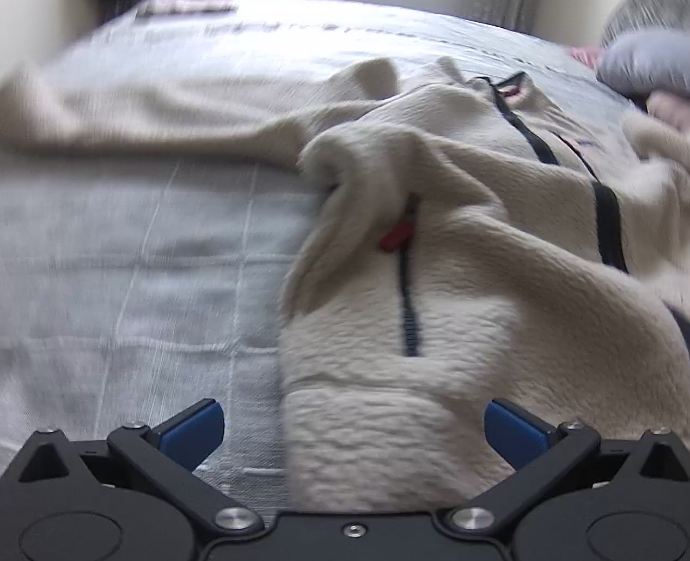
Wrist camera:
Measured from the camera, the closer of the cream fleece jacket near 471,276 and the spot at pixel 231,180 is the cream fleece jacket near 471,276.
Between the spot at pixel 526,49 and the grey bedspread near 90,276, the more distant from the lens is the spot at pixel 526,49.
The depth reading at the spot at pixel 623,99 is 34.7 inches.
